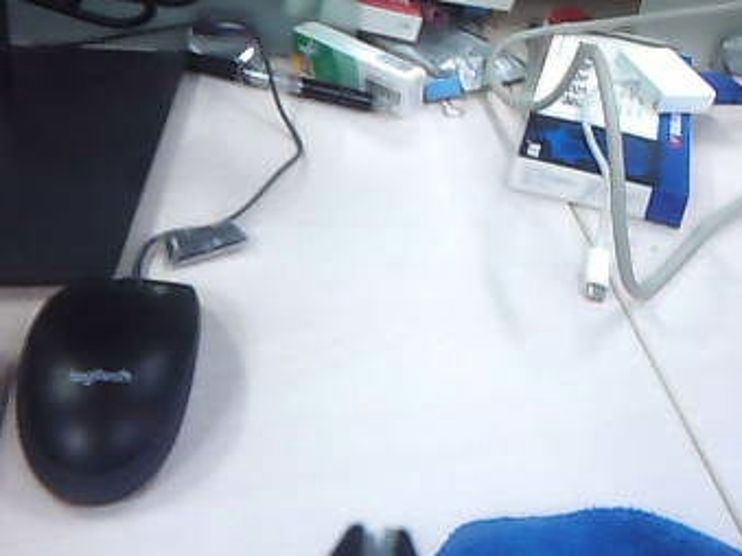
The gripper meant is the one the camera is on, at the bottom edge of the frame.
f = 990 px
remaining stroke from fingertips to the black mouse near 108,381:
199 millimeters
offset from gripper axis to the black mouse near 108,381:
left: 121 millimeters, down: 163 millimeters
